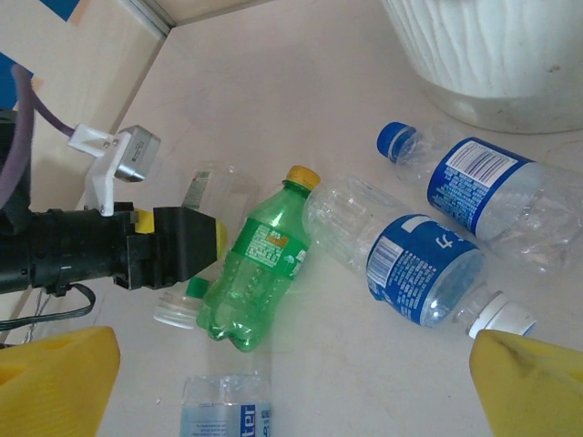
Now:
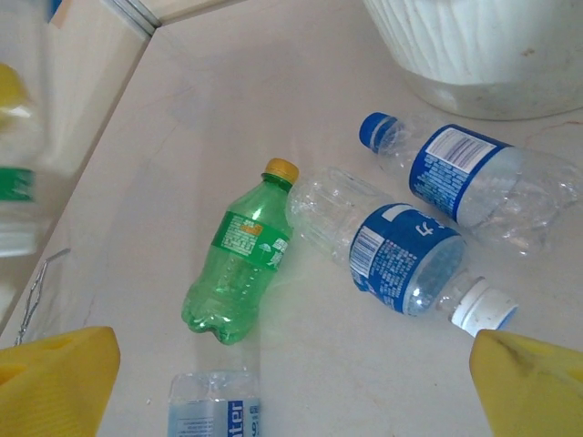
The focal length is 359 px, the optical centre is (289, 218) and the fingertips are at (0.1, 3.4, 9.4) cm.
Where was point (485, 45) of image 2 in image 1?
[510, 60]
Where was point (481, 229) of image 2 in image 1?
[500, 244]
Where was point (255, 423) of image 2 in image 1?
[266, 428]
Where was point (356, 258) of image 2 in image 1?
[374, 268]
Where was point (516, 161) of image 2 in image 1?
[538, 178]
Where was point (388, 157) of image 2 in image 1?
[406, 168]
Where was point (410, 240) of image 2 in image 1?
[429, 252]
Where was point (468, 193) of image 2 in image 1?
[488, 207]
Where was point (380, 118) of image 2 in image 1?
[399, 128]
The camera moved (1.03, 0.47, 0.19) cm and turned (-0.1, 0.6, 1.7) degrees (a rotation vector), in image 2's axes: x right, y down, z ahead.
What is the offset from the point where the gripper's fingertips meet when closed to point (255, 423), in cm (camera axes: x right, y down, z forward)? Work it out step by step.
Match in image 1: (266, 428)
Lens distortion: small, but there's too little parallax to triangulate reliably
Depth by eye ~ 26.6 cm
Right of the camera ~ -2.6 cm
Down from the camera ~ 15.4 cm
From the fingertips = (right, down, depth) - fingertips = (-2.6, 15.4, 26.6) - (0.1, 3.4, 9.4) = (-2.7, 12.0, 17.2) cm
Would closing now pinch that exact spot? no
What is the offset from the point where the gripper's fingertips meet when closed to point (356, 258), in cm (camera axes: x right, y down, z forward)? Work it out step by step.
Match in image 1: (374, 268)
Lens distortion: small, but there's too little parallax to triangulate reliably
Depth by eye ~ 22.9 cm
Right of the camera = (x - centre x) * depth / focal length = (356 - 289) * 22.9 / 359 = 4.3 cm
Down from the camera = (y - centre y) * depth / focal length = (258 - 218) * 22.9 / 359 = 2.6 cm
From the fingertips = (right, down, depth) - fingertips = (4.3, 2.6, 22.9) - (0.1, 3.4, 9.4) = (4.2, -0.8, 13.5) cm
Would closing now pinch that exact spot? no
